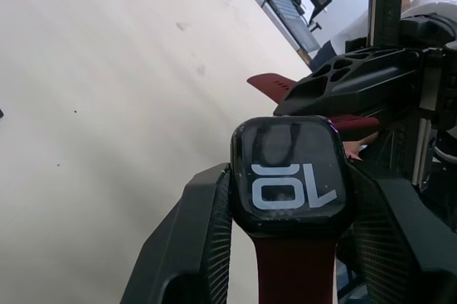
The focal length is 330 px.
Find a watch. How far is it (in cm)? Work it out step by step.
Pixel: (292, 198)
Opposite edges: (241, 227), (346, 227)
Size in pixels = 346 - 241 = 105 px
True size: about 2.7 cm
Distance from the camera = focal length * true size / size in pixels = 330 * 2.7 / 105 = 8.5 cm
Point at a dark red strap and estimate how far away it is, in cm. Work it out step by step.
Pixel: (295, 267)
Opposite edges: (259, 288), (333, 288)
Size in pixels = 333 - 259 = 74 px
True size: about 2.1 cm
Distance from the camera = focal length * true size / size in pixels = 330 * 2.1 / 74 = 9.4 cm
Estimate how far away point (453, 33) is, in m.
0.135
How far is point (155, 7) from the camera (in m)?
0.309
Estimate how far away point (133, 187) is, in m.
0.175
